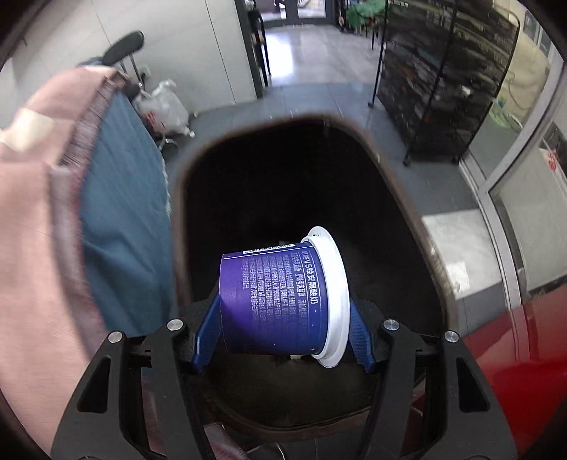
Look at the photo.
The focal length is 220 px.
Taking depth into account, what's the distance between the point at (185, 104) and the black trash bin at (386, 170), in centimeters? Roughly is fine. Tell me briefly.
I'd say 136 cm.

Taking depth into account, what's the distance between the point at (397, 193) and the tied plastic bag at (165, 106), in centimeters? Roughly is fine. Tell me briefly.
I'd say 121 cm.

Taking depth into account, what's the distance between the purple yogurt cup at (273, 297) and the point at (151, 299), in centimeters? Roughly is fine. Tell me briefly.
I'd say 16 cm.

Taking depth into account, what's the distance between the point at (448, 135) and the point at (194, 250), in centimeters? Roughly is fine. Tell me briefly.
I'd say 98 cm.

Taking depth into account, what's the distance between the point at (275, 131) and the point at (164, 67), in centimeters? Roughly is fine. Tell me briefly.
I'd say 118 cm.

